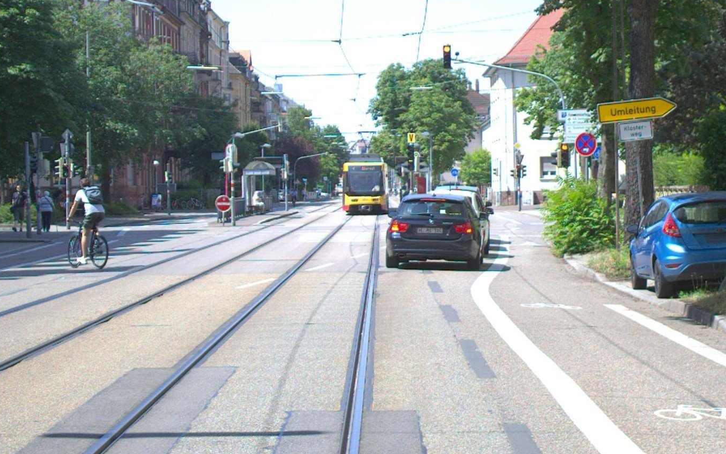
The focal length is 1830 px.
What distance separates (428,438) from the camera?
1103 cm

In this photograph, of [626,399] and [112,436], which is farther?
[626,399]

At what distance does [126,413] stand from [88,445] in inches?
63.9

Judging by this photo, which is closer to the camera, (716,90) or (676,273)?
(676,273)

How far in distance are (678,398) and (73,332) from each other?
8159mm

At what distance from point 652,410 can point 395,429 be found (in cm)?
213

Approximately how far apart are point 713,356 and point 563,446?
22.2ft

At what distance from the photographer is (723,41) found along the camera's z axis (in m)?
41.8

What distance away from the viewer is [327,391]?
13557 millimetres

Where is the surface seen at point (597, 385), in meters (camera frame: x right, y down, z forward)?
(1.81, 1.21, 14.08)

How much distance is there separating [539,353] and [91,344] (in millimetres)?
4446

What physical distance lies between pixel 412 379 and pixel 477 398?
1.43 m

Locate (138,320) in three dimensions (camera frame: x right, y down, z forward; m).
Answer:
(-2.59, 1.08, 21.18)

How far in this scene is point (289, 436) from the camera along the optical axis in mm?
11104

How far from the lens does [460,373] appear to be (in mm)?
14810

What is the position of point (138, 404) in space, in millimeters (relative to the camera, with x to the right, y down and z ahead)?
(-1573, 1234, 12849)

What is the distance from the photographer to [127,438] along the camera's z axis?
11.1 metres

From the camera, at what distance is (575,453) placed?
10.3 m

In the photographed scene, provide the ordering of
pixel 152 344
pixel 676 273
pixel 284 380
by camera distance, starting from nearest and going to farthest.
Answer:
pixel 284 380 → pixel 152 344 → pixel 676 273

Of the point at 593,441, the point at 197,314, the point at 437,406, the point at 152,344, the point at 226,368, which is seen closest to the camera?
the point at 593,441

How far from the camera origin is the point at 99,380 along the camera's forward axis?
14.5 metres

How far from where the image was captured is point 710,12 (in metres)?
42.9

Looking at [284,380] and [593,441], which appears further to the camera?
[284,380]
